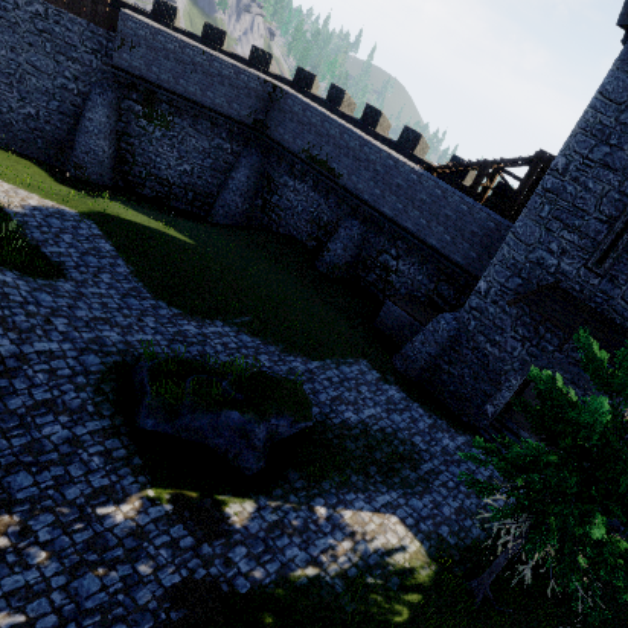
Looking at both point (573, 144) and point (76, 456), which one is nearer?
point (76, 456)

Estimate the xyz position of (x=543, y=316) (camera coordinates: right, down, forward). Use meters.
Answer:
(8.14, 0.12, 16.57)

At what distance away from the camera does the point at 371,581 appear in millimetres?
11019

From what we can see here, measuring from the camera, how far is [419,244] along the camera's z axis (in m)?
23.7

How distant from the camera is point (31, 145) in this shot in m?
30.6

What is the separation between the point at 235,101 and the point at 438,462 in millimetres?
22747

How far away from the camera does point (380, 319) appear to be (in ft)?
76.6

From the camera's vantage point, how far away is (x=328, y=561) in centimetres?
1108

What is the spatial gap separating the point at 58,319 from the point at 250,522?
796cm

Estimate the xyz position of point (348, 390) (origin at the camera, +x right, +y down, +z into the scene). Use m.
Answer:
(1.33, 2.89, 17.65)

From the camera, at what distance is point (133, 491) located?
11.0 metres

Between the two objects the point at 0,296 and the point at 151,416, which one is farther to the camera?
the point at 0,296

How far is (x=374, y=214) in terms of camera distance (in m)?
25.2

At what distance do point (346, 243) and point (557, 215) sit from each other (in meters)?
11.5

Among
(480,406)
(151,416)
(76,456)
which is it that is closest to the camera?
(76,456)

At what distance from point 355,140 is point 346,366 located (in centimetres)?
1253

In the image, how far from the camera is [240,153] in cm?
3067

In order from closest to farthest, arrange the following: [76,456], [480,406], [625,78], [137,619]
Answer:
[137,619]
[76,456]
[625,78]
[480,406]

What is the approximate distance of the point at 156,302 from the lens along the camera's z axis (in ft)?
58.3

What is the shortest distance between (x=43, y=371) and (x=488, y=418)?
50.0 ft

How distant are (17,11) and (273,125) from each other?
13387 mm

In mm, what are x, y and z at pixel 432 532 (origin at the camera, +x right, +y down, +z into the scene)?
(3394, 6254, 13064)

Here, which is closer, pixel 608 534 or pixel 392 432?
pixel 608 534
